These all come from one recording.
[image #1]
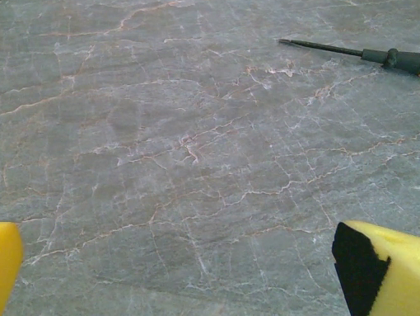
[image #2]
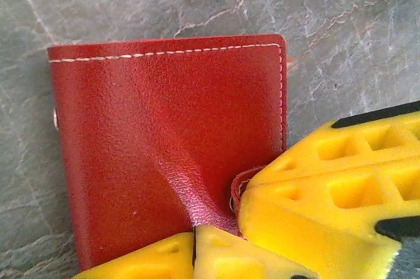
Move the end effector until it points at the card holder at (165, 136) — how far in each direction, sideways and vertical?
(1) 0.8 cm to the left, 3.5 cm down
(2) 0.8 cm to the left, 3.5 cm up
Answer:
(2) 0.8 cm to the left, 3.5 cm up
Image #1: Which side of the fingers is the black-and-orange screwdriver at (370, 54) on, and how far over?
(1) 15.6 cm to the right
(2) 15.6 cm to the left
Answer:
(1) 15.6 cm to the right
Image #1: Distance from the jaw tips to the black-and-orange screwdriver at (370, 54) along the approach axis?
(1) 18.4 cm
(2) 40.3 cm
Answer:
(1) 18.4 cm
